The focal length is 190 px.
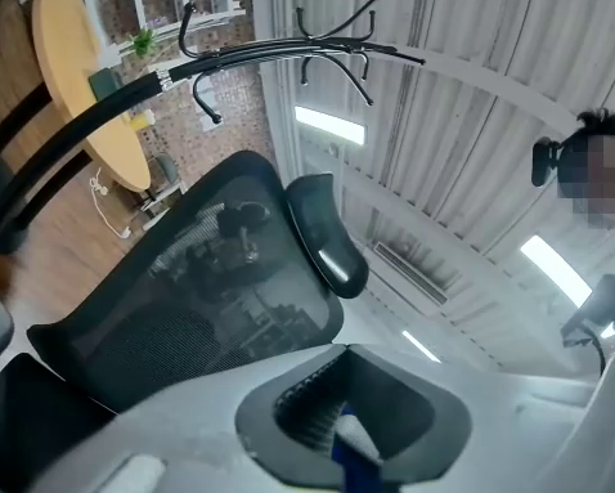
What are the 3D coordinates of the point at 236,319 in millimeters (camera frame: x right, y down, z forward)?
(-127, 127, 328)

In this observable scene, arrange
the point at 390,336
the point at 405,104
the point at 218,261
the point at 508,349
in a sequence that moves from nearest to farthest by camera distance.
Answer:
the point at 218,261
the point at 405,104
the point at 508,349
the point at 390,336

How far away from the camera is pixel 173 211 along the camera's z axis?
250mm

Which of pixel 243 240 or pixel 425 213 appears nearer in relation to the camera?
pixel 243 240

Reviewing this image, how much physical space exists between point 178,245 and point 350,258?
15.05 inches

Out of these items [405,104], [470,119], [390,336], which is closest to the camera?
[470,119]

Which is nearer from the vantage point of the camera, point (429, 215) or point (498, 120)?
point (498, 120)

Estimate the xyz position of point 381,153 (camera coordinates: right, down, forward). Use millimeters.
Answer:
(820, -1070, 1977)

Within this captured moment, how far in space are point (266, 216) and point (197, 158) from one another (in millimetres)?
2647

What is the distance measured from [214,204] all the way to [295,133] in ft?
8.814

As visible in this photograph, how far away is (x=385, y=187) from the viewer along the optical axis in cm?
223.7

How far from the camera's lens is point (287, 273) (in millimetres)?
398

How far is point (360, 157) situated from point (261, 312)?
2.419 meters

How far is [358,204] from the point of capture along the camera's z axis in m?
2.761

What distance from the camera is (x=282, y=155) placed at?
295.5cm

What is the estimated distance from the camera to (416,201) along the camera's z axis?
1952 millimetres

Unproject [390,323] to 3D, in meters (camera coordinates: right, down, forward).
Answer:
(1.577, 1.529, 3.410)

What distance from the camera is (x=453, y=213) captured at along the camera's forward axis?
1619 millimetres

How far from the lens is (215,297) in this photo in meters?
0.302

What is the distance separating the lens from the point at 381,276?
2.861 meters

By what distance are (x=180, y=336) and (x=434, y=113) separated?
2.042m

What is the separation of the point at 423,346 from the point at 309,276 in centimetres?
330.2

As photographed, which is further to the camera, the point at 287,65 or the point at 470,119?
the point at 287,65
